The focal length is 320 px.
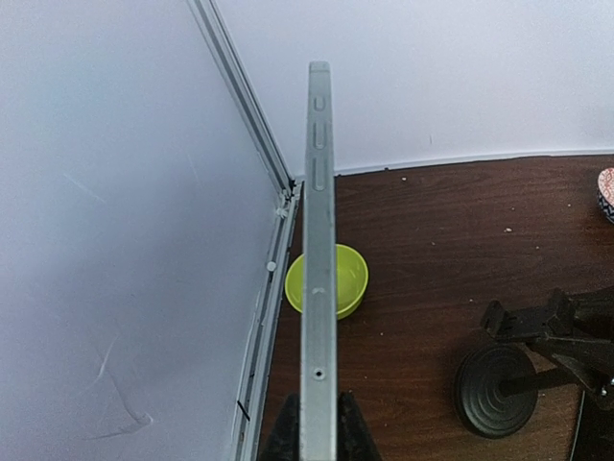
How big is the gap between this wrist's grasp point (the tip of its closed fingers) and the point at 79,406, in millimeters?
244

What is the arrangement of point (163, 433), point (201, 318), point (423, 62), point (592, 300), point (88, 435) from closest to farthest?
point (592, 300), point (88, 435), point (163, 433), point (201, 318), point (423, 62)

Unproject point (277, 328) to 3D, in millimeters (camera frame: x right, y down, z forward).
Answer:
(-55, 128, 455)

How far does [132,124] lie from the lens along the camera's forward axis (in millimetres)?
298

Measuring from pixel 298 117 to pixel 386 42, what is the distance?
214mm

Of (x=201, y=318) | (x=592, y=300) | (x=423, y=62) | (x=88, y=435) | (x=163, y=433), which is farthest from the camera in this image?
(x=423, y=62)

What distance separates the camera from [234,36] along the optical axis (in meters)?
0.459

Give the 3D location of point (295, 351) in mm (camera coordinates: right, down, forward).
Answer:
(-29, 153, 425)

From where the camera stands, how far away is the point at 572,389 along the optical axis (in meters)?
0.278

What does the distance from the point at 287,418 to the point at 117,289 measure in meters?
0.266

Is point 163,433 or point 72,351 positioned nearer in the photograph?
point 72,351

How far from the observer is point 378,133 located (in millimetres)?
584

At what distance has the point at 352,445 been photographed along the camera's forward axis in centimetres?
6.4

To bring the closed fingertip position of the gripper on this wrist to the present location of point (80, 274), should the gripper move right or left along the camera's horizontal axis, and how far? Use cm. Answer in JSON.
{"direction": "left", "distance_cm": 20.5}

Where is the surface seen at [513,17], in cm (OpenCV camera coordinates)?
(31.8, -35.7, 36.6)

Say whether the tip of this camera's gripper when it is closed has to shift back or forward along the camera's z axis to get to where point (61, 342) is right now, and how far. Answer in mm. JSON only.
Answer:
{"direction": "forward", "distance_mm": 105}

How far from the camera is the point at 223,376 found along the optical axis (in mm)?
417

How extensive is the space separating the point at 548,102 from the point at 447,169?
0.249 metres

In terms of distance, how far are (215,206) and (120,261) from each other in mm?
195

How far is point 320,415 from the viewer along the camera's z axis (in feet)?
0.198

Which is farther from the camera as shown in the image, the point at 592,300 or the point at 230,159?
the point at 230,159

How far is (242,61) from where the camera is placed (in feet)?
1.626

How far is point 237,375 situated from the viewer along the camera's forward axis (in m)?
0.452

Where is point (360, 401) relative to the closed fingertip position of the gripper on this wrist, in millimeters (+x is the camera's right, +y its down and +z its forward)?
(53, 144, 266)

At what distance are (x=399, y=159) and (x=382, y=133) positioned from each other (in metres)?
0.073

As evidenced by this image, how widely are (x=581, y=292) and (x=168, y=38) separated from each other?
0.671 metres

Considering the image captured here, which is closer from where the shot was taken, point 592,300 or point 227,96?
point 592,300
